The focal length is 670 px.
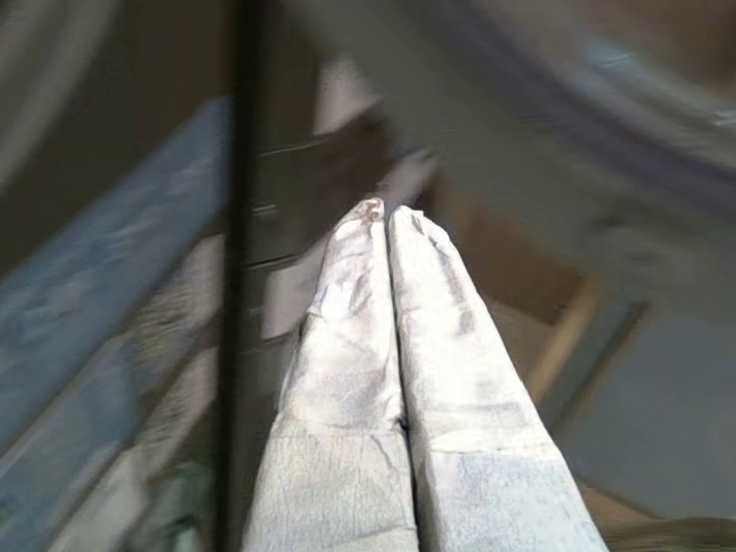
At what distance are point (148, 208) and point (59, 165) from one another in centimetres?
11.1

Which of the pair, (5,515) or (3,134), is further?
(5,515)

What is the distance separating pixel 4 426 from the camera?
0.370 metres

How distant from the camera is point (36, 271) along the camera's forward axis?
1.185 feet

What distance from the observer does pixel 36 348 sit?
38.1cm

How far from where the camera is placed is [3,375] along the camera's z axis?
0.357 m

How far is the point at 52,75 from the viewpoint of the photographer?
33.4cm

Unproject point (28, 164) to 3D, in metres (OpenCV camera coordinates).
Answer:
(-0.171, -0.056, 0.331)

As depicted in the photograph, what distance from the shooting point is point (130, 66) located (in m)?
0.392

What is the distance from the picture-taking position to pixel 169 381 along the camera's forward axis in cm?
58.7

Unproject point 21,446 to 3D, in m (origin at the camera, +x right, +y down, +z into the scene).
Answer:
(-0.207, 0.102, 0.392)

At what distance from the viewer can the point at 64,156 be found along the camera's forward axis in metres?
0.359

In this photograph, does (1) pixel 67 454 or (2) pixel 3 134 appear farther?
(1) pixel 67 454

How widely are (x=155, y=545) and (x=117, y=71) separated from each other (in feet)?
1.665

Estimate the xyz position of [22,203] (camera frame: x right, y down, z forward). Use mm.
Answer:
(-176, -37, 335)

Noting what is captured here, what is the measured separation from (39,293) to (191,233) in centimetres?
18.2

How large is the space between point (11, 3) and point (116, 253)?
17.5 cm

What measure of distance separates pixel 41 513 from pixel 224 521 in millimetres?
500

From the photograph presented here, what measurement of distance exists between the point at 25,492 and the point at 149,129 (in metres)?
0.244

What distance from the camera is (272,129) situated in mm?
566
